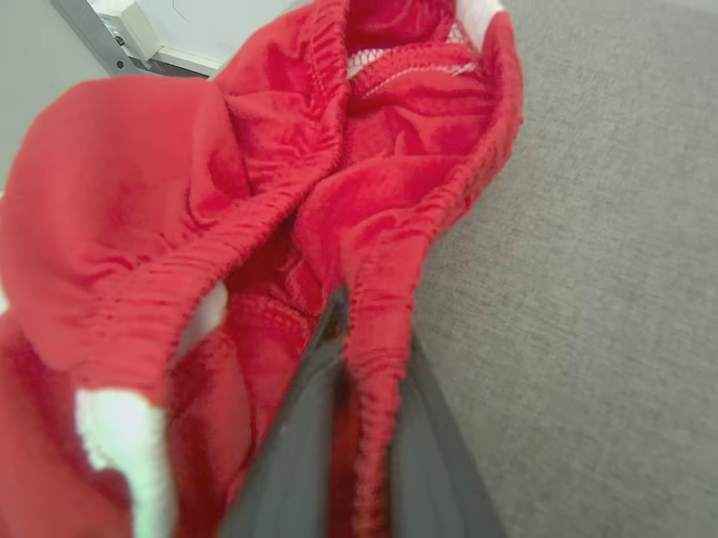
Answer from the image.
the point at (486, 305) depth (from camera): 94 millimetres
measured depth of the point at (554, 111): 119 millimetres
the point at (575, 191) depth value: 105 millimetres
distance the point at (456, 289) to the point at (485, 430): 35 millimetres
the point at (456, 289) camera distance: 97 millimetres
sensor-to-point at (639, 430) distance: 78 millimetres
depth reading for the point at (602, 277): 93 millimetres
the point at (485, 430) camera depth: 82 millimetres
